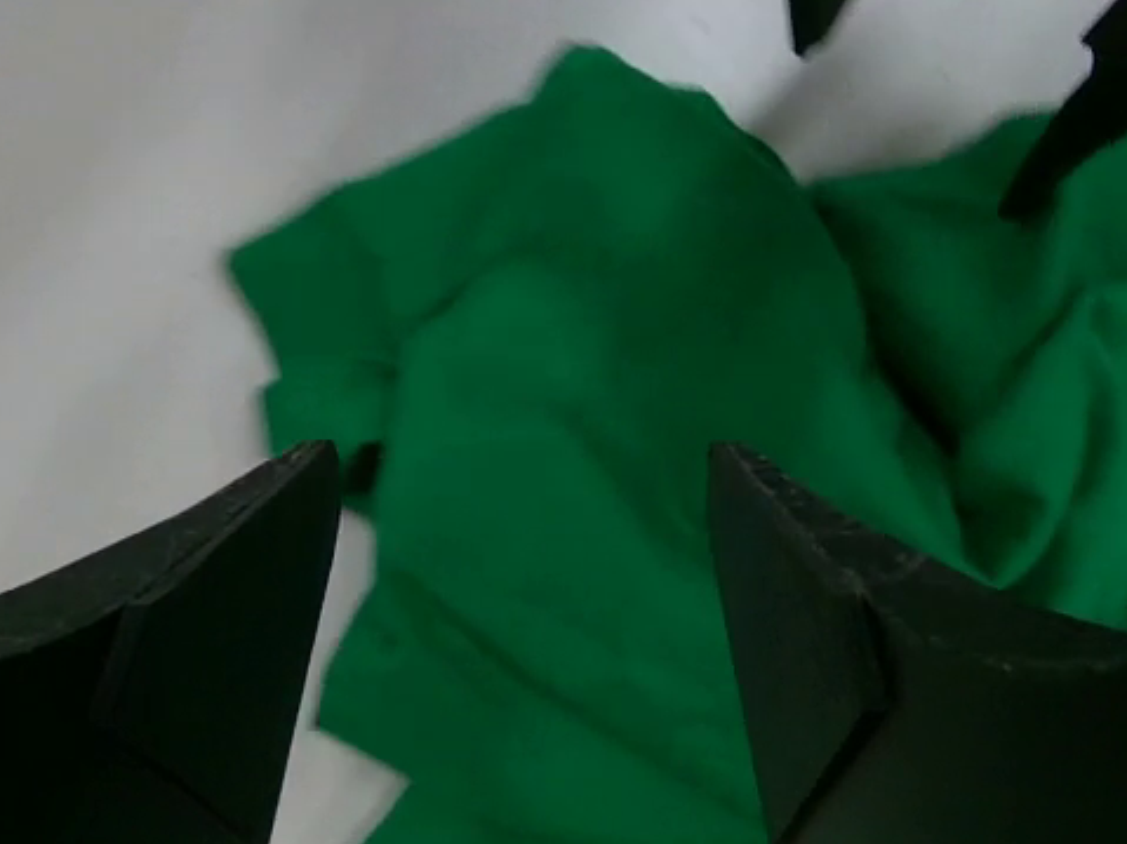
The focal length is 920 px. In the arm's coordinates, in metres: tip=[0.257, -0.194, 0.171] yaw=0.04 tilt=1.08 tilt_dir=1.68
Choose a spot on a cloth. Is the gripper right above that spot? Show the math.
Cloth: pixel (596, 287)
Going straight down, the gripper lands at: (592, 492)
Offset right in the image ≈ 0.003 m
Offset up in the image ≈ 0.064 m
Image right, in the arm's axes = (cos(yaw), sin(yaw)) = (cos(0.04), sin(0.04)) = (0.999, 0.040)
Image up, in the arm's axes = (-sin(yaw), cos(yaw)) = (-0.040, 0.999)
Move = offset right × image right + offset up × image up = 0.003 × (0.999, 0.040) + 0.064 × (-0.040, 0.999) = (0.000, 0.064) m
Target = tip + move = (0.257, -0.194) + (0.000, 0.064) = (0.257, -0.130) m
Length of the move = √(0.000² + 0.064²) = 0.064 m
Lined up (within 0.02 m)? 0.064 ≥ 0.02, so no
